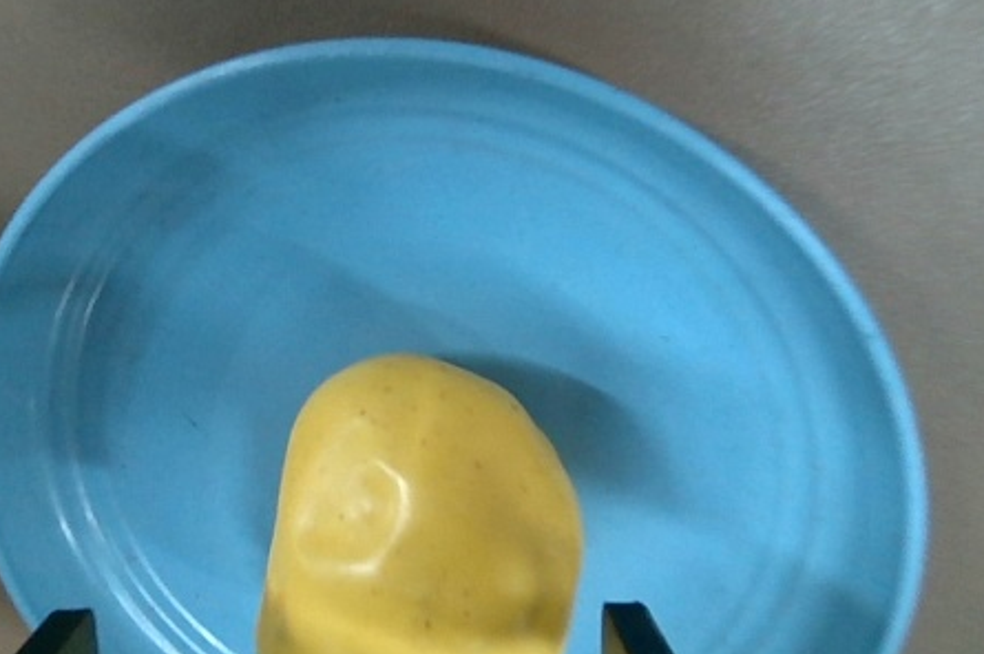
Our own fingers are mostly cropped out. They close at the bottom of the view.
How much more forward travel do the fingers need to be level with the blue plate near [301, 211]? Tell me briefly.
1.8 cm or so.

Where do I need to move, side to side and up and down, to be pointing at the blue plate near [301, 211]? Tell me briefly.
That's 1.0 cm to the left and 7.9 cm up.

